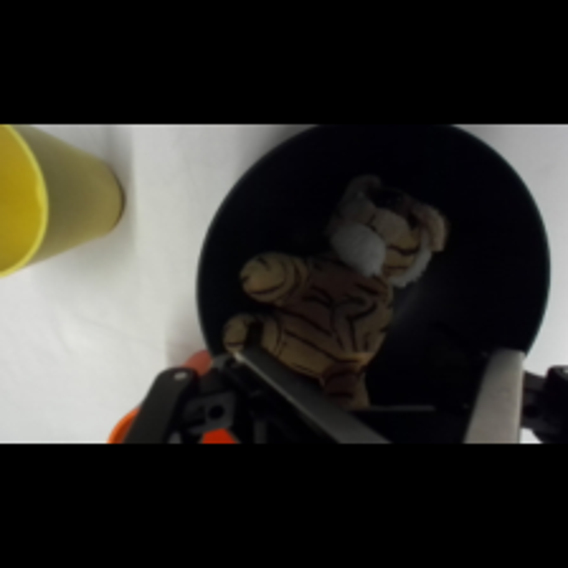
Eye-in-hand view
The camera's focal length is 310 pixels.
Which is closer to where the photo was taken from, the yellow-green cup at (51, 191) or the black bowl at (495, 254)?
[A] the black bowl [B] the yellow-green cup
B
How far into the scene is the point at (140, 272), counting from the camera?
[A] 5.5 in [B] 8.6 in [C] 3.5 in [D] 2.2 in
B
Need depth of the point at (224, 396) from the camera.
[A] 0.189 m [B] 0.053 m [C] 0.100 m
C
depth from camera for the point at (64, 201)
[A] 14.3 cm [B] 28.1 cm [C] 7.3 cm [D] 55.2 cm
A
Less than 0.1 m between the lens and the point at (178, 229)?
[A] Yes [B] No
B
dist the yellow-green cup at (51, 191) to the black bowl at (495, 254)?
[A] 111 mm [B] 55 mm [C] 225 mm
C
